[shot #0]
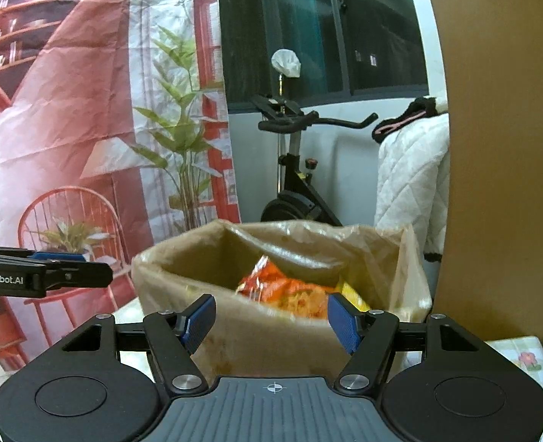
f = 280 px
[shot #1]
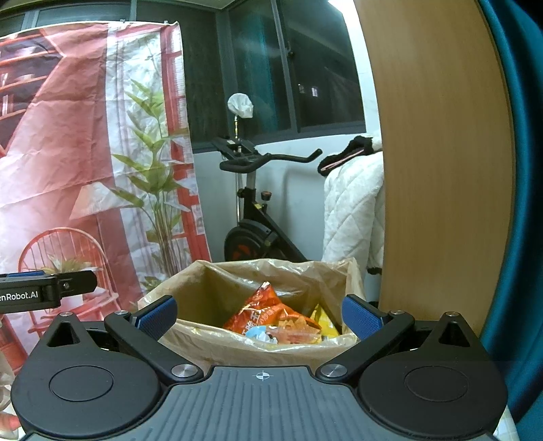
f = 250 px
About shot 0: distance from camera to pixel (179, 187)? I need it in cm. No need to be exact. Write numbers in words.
One hundred eleven centimetres.
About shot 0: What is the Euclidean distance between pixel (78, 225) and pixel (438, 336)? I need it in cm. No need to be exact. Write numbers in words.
One hundred eleven centimetres.
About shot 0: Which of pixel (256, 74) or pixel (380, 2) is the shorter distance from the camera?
Pixel (380, 2).
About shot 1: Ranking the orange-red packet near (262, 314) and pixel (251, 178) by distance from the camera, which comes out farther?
Pixel (251, 178).
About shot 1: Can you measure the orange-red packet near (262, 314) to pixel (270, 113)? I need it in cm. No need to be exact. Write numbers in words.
One hundred sixty-three centimetres.
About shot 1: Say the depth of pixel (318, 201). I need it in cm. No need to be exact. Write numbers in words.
One hundred forty-seven centimetres.
